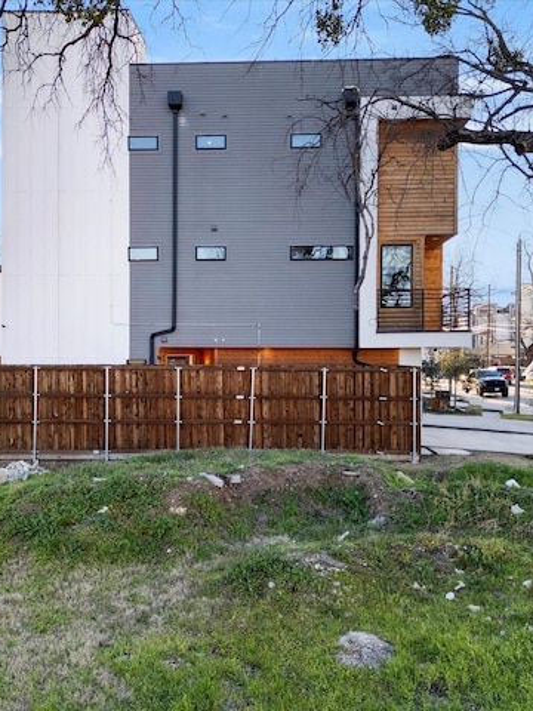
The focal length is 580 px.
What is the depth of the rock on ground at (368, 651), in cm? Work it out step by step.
Edges: (337, 646), (394, 651)
Actual size ≈ 34.8 cm
Size in pixels = √((394 - 337)² + (651 - 646)²) = 57 px
Depth = focal length · actual size / size in pixels = 580 · 34.8 / 57 = 354.1 cm
